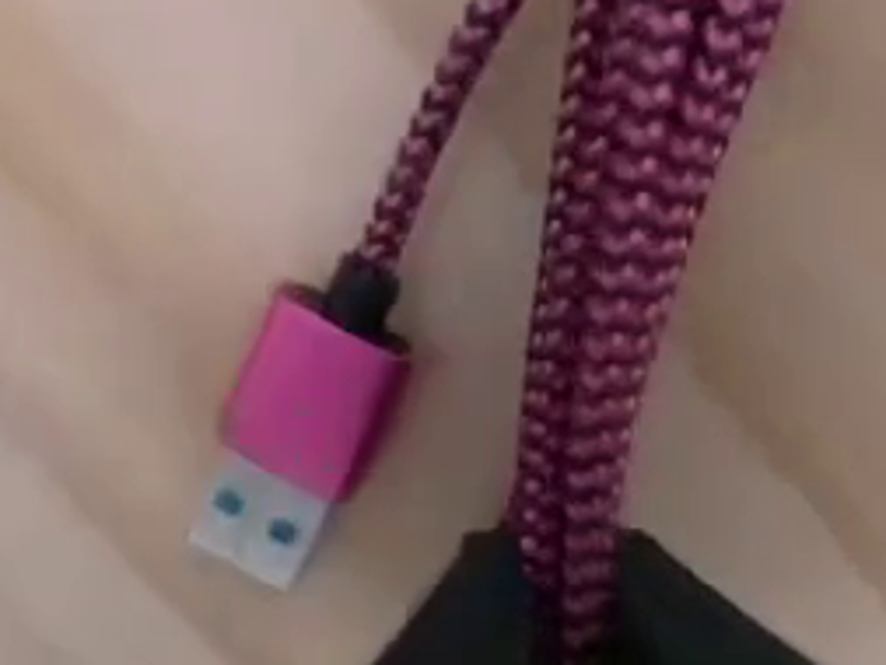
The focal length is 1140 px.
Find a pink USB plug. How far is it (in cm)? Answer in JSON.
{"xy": [327, 369], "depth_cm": 9.5}
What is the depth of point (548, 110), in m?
0.091
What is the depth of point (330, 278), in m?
0.098
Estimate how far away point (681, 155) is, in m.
0.082
